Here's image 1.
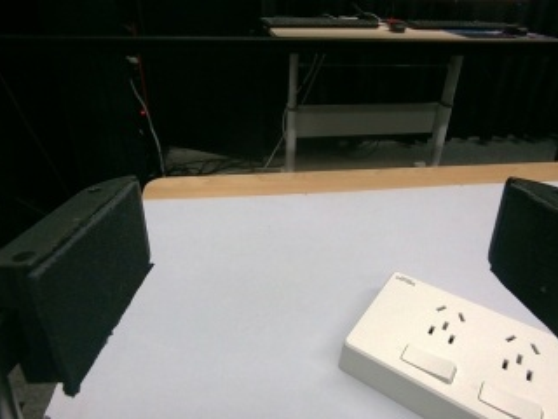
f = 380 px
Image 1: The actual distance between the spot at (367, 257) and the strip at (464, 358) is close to 142 mm.
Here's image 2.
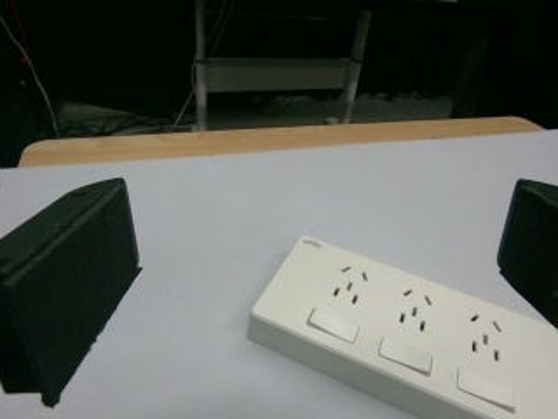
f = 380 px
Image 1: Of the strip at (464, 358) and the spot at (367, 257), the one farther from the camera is the spot at (367, 257).
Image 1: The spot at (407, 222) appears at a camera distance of 414 mm.
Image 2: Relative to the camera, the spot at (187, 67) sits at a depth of 1926 mm.
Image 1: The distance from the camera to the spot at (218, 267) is 344 mm.
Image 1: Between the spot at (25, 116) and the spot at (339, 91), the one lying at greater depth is the spot at (339, 91).
